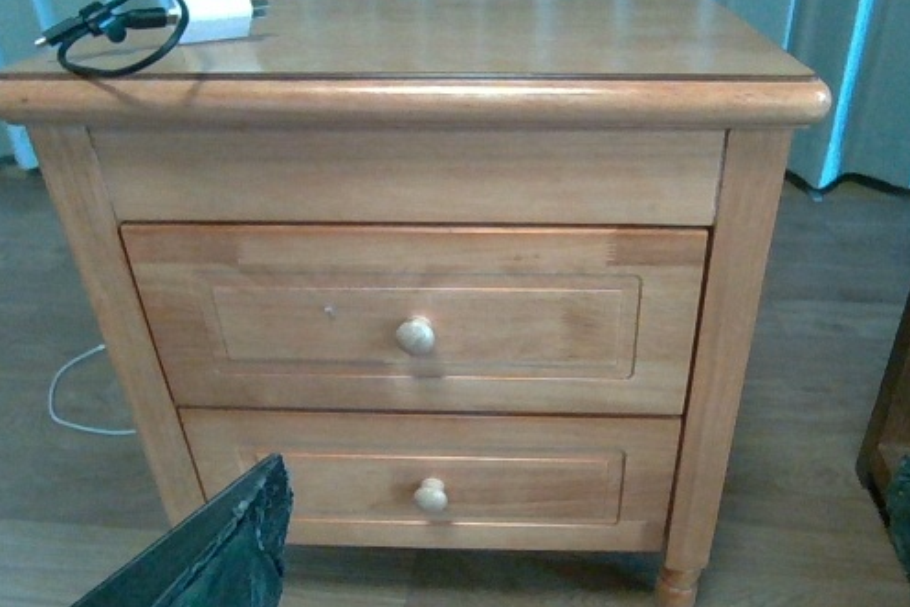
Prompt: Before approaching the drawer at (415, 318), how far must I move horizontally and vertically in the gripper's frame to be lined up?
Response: Left by 7.5 cm, then down by 17.9 cm

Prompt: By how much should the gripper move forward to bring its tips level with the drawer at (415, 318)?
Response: 34.0 cm

